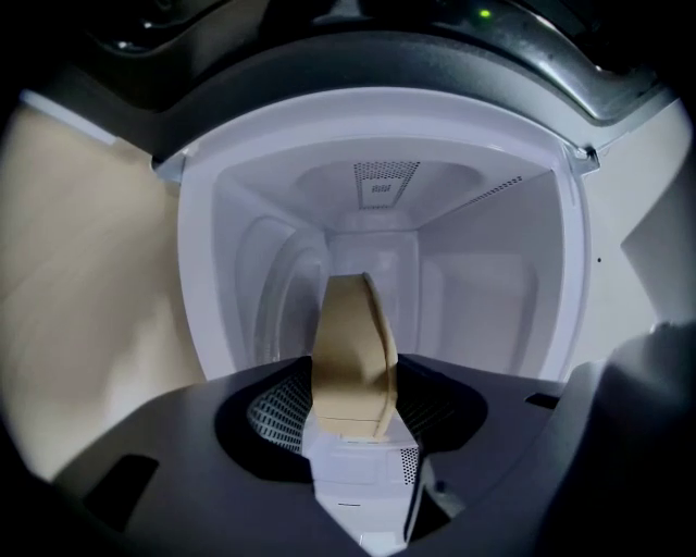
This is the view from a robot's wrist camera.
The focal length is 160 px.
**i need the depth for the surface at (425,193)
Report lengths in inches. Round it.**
6 inches

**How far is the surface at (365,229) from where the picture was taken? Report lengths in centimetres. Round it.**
29 centimetres

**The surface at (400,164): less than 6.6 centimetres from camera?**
no

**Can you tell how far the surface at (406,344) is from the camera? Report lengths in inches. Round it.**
13 inches

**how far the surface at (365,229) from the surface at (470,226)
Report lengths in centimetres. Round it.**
18 centimetres

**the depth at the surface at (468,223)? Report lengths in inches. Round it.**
6 inches

